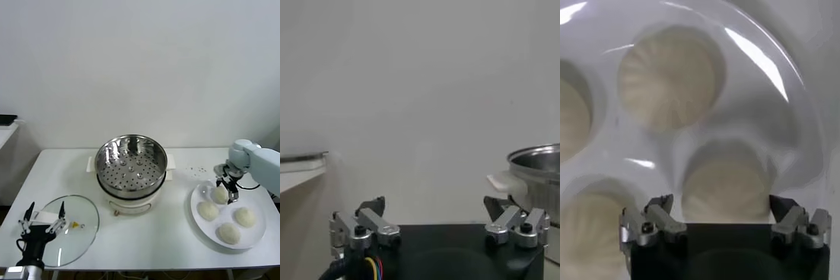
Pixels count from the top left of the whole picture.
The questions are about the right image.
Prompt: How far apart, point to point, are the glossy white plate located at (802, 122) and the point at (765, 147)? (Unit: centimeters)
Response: Approx. 3.9 centimeters.

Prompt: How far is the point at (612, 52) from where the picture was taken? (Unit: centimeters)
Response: Approx. 22.0 centimeters.

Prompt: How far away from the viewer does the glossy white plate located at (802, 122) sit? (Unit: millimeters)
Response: Approx. 216 millimeters.

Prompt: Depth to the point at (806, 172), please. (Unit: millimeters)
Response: Approx. 226 millimeters.

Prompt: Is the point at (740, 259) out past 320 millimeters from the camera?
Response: No.

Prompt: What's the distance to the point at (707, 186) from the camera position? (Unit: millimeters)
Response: Approx. 227 millimeters.

